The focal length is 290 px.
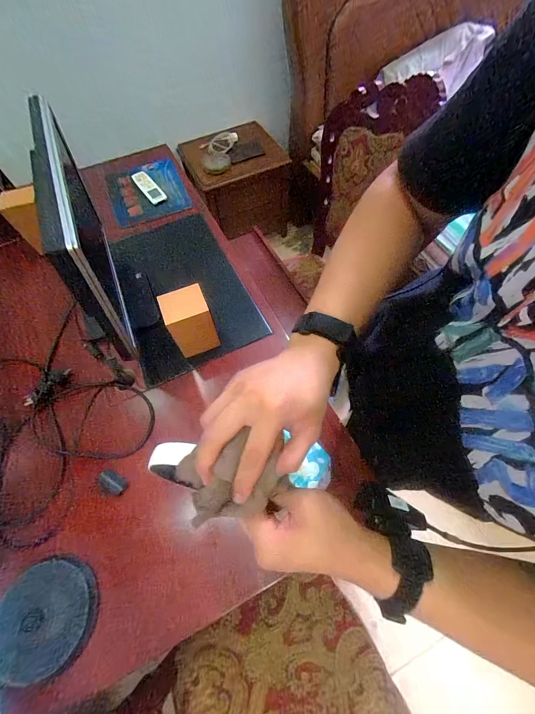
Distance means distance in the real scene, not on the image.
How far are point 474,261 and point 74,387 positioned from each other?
2.409ft

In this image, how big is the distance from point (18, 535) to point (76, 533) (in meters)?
0.094

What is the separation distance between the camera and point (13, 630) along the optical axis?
0.449 metres

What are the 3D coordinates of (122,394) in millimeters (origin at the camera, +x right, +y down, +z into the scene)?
(-322, 82, 643)

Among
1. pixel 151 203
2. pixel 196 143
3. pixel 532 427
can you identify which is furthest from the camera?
pixel 196 143

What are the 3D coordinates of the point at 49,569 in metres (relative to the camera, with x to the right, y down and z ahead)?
(-0.374, 0.365, 0.499)

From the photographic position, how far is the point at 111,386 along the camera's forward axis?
25.49 inches

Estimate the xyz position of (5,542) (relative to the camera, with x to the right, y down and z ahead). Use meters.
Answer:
(-0.459, 0.325, 0.509)

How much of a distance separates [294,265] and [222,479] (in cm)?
102.6

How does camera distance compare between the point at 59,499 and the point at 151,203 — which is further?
the point at 151,203

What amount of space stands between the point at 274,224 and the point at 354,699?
5.793ft

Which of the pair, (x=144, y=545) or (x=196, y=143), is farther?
(x=196, y=143)

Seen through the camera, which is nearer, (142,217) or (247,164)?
(142,217)

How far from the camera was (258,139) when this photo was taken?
4.486ft

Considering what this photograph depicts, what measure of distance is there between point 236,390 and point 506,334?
0.204 meters

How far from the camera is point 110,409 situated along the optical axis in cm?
63.0

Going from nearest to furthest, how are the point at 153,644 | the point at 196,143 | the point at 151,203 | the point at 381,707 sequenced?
the point at 153,644 → the point at 381,707 → the point at 151,203 → the point at 196,143

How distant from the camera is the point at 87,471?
581mm

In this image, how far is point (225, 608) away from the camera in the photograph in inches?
18.70

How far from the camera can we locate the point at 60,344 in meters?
0.661

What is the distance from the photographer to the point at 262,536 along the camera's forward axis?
245 millimetres

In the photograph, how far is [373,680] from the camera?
62.5cm

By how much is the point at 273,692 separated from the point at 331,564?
2.173 ft
